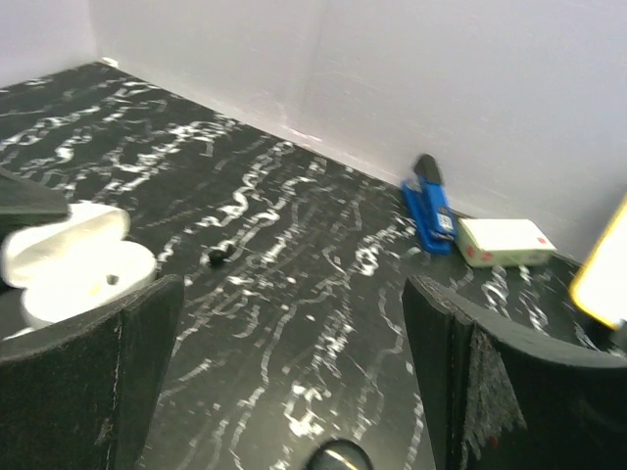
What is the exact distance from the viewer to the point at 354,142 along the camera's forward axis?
605mm

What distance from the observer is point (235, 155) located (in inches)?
21.57

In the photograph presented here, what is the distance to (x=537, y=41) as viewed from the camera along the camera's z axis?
44.5cm

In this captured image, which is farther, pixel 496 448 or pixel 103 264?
pixel 103 264

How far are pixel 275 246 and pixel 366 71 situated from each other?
11.41 inches

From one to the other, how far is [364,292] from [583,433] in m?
0.355

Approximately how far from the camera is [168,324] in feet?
0.430

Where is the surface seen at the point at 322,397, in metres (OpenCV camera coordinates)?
(0.007, 0.130, 0.316)

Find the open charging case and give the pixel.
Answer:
(73,257)

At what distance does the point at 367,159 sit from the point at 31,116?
47.3 cm

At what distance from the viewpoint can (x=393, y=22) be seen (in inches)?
19.32

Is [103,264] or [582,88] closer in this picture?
[103,264]

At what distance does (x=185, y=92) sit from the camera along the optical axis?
0.650 meters

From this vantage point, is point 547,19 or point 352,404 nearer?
point 352,404

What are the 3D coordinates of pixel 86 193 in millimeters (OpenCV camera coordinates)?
(-254, -51, 426)

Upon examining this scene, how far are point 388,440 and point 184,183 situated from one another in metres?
0.361

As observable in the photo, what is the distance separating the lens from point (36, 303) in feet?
0.434

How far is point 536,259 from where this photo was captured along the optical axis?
49.9 centimetres
